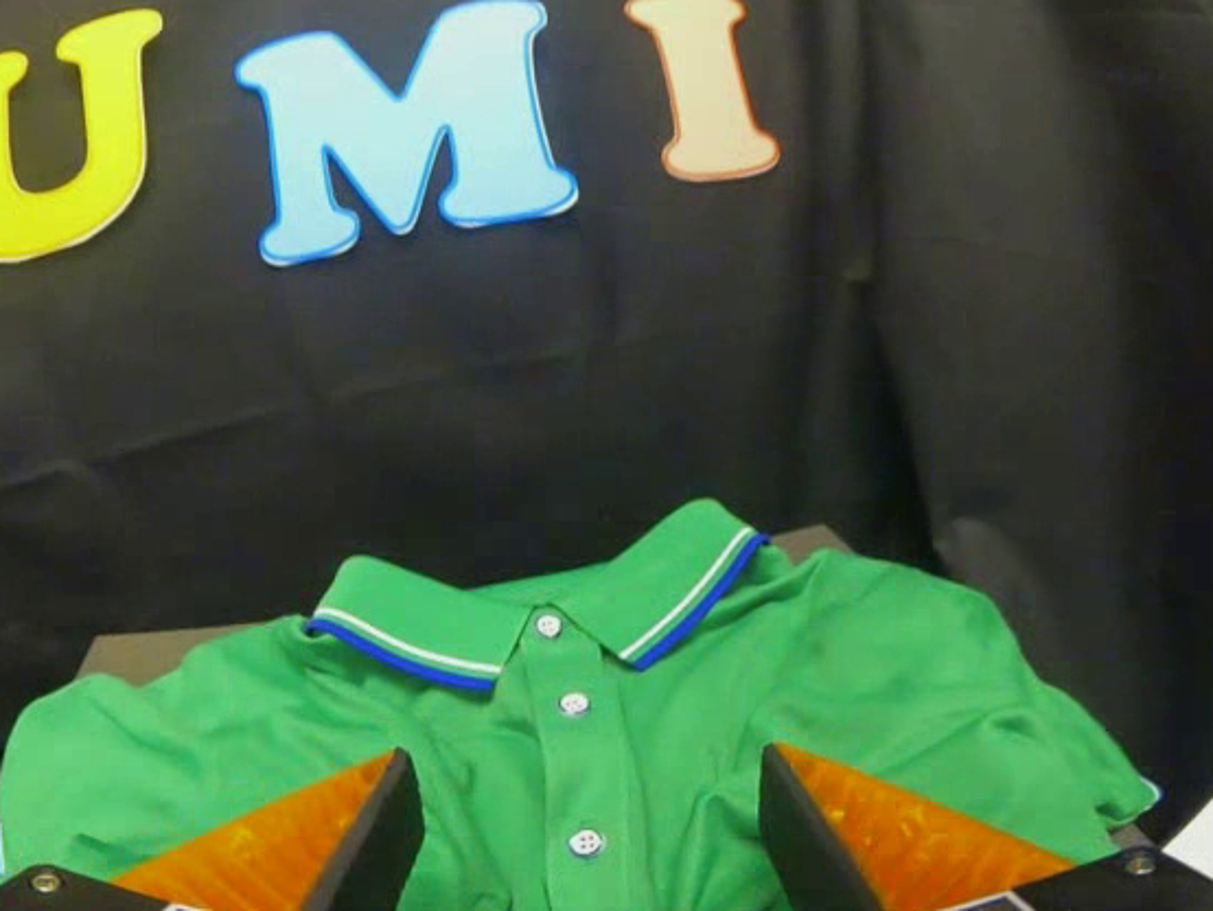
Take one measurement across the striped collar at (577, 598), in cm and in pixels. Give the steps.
Actual size ≈ 14.4 cm
Endpoints: (335, 639), (741, 572)
Apparent size = sqrt((741 - 335)^2 + (639 - 572)^2) = 411 px
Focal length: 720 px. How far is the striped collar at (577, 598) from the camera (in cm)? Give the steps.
Distance from the camera = focal length * actual size / apparent size = 720 * 14.4 / 411 = 25.2 cm
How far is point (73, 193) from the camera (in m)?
0.574
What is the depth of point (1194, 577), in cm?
55.4
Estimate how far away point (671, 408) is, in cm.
85.1
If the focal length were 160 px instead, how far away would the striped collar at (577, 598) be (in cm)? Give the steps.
Distance from the camera = focal length * actual size / apparent size = 160 * 14.4 / 411 = 5.6 cm
